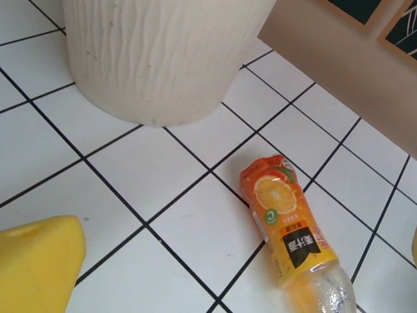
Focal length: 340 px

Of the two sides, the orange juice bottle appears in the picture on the right.
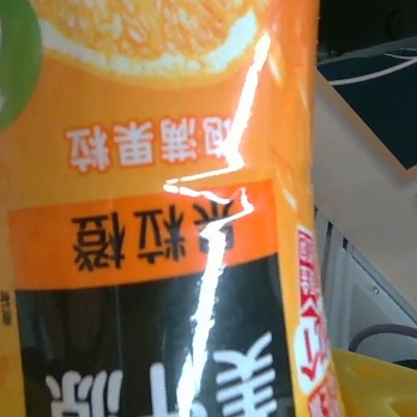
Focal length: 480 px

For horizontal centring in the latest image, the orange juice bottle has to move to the right.
